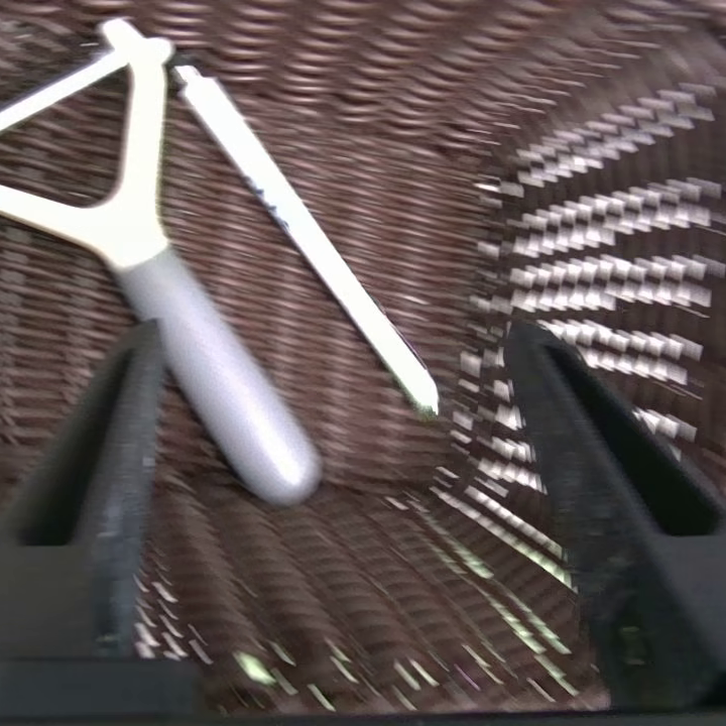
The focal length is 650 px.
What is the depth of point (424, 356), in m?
0.25
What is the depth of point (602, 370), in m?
0.21
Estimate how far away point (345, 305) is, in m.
0.23
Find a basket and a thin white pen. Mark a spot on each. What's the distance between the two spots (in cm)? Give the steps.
Basket: pixel (541, 152), depth: about 23.5 cm
Thin white pen: pixel (206, 97), depth: about 21.4 cm
Difference in the image plane: about 12.0 cm
Depth difference = 23.5 - 21.4 = 2.1 cm
Distance = sqrt(difference in the image plane^2 + depth difference^2) = sqrt(12.0^2 + 2.1^2) = 12.2 cm
